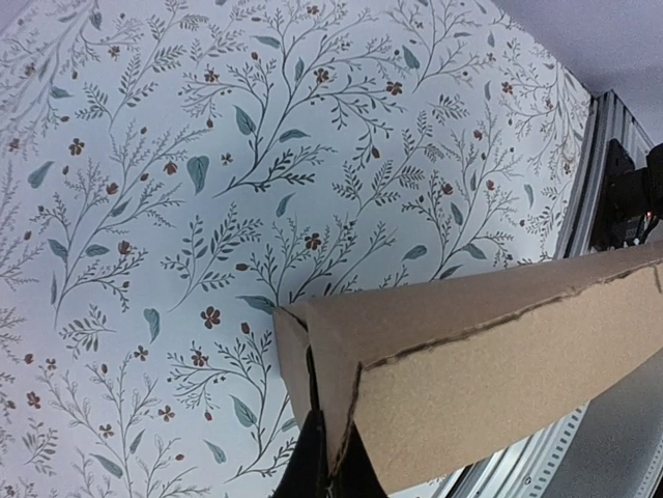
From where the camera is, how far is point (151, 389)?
0.822 feet

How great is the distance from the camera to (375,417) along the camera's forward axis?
9.7 centimetres

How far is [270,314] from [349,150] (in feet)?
0.524

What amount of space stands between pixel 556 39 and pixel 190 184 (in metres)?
0.551

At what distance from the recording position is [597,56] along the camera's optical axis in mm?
405

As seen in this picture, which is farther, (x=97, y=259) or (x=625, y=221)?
(x=625, y=221)

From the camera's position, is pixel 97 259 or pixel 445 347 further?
pixel 97 259

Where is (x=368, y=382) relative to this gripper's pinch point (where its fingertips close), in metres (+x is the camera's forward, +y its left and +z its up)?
(0.005, -0.011, 0.012)

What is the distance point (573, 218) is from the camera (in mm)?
378

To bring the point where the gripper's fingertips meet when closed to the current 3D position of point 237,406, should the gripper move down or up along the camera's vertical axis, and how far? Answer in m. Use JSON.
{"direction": "down", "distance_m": 0.081}

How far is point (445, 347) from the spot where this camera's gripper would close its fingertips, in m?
0.043

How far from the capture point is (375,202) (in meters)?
0.312

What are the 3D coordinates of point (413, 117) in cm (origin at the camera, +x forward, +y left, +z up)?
(33.3, -8.6, 12.6)

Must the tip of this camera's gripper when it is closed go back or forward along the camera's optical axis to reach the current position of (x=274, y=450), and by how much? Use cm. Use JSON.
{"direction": "back", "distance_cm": 2.3}

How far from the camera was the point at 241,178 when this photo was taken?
28.9 cm

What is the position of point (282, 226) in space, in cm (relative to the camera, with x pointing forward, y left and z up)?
(29.2, 3.8, 1.4)

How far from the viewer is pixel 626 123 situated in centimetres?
43.8

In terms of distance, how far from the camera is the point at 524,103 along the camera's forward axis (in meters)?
0.376

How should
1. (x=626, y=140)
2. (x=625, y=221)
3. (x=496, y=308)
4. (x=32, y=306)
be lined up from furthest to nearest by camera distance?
(x=626, y=140), (x=625, y=221), (x=32, y=306), (x=496, y=308)

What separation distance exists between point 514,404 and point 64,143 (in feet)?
1.244

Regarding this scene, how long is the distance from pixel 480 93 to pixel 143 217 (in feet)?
1.229

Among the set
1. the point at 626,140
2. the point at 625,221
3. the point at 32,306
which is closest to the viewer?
the point at 32,306

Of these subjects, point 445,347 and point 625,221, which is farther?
point 625,221

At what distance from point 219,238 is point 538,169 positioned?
1.180ft

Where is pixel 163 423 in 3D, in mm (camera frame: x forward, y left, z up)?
(248, 139, -151)

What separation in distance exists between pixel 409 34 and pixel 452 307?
0.345 metres

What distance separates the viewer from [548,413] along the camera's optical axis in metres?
0.117
